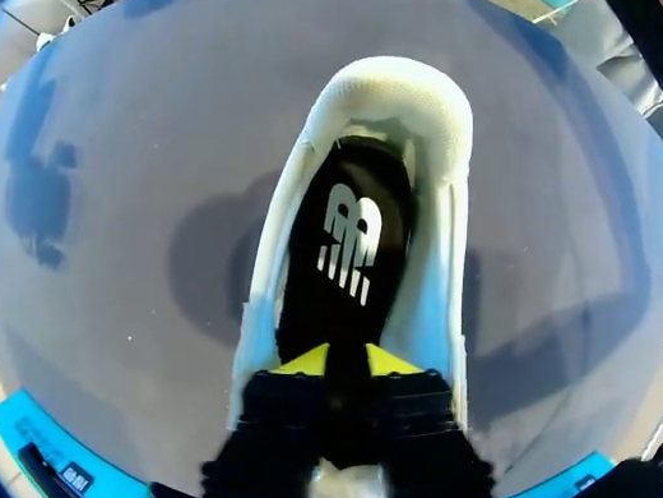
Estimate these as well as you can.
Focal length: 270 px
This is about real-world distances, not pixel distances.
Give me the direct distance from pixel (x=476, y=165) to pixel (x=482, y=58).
That's roughly 11.2 cm.

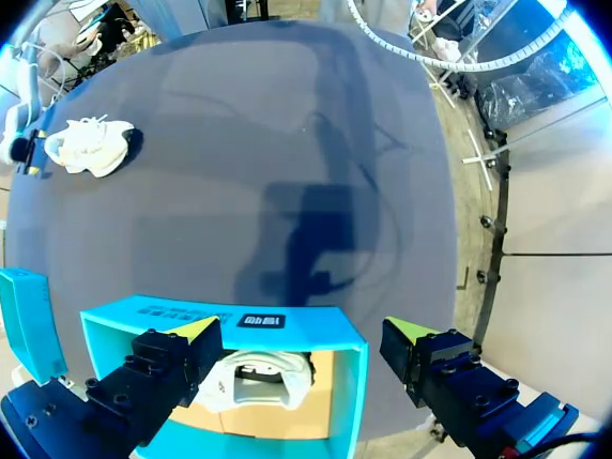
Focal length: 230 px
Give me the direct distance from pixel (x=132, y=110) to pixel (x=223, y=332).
That's roughly 50.2 cm.

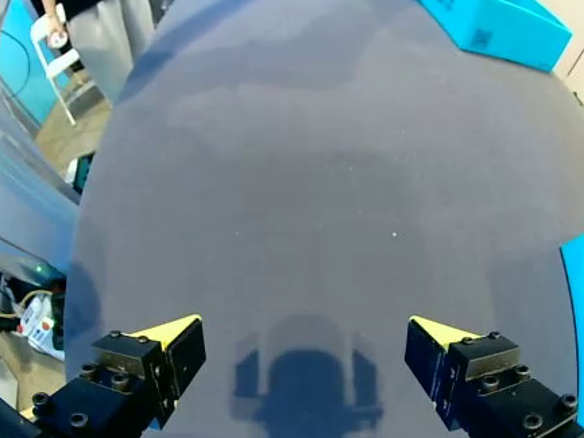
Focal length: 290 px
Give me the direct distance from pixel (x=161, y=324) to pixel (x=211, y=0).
That's roughly 72.5 cm.

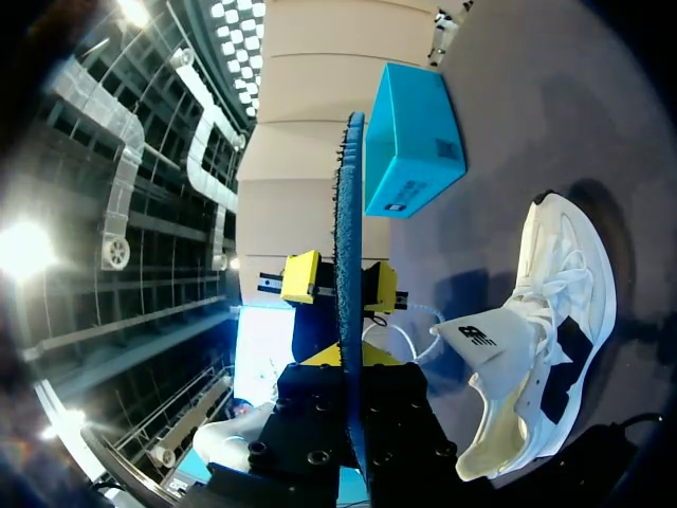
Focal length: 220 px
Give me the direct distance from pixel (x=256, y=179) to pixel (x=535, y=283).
That's roughly 193.8 cm.

